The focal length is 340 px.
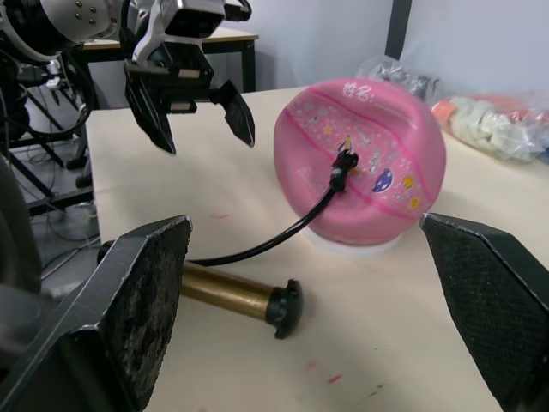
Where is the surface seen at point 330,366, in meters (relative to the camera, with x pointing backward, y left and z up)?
(-0.238, -0.040, -0.116)

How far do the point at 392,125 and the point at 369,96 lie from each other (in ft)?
0.110

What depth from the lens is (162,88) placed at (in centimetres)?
28.6

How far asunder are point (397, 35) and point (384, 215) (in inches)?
35.09

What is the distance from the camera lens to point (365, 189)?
27.7 centimetres

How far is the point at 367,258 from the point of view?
332 mm

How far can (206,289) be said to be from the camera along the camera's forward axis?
0.869 ft

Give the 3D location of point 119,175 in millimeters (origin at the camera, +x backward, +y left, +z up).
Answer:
(-469, 216, 36)

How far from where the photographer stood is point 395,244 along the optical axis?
1.147ft

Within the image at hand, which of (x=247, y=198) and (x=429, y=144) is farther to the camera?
(x=247, y=198)

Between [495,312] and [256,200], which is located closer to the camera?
[495,312]

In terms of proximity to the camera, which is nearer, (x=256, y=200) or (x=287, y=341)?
(x=287, y=341)

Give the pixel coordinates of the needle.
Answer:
(344, 164)

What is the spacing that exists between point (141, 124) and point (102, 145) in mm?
352

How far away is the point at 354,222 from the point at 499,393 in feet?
0.697

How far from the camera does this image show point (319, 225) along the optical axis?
30.8cm

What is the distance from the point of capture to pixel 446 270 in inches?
3.51

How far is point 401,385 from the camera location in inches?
8.84
